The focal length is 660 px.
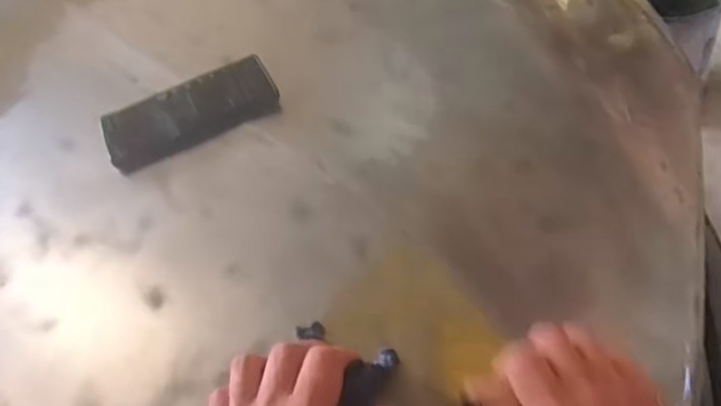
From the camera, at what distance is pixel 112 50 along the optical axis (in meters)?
0.744

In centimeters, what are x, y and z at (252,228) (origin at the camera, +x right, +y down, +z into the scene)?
(-8.9, 2.1, 54.1)

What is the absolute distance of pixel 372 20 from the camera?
716 millimetres

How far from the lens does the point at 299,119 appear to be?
61.5 centimetres

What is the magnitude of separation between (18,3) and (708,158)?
1.663m

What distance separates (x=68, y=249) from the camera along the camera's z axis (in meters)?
0.555

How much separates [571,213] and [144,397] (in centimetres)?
35.4

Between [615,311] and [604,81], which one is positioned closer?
[615,311]

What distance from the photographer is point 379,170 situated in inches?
22.00

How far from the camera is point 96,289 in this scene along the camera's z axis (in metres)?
0.522

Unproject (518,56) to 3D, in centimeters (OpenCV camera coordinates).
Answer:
(15.8, -14.7, 65.9)

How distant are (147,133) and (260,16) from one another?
22.1 centimetres

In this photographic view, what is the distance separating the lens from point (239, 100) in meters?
0.633

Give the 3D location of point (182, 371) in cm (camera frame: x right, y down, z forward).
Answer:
(-12.6, 12.0, 46.6)

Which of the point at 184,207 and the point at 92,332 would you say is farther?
the point at 184,207

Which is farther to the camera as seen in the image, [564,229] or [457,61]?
[457,61]

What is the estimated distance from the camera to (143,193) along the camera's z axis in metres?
0.590

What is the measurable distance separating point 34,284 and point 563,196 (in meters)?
0.442

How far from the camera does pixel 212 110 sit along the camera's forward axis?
0.627 meters

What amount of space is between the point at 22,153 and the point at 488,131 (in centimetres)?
45.3

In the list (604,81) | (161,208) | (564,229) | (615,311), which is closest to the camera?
(615,311)

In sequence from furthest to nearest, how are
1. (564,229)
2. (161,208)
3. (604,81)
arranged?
(604,81) > (161,208) > (564,229)

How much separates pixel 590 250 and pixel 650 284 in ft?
0.162
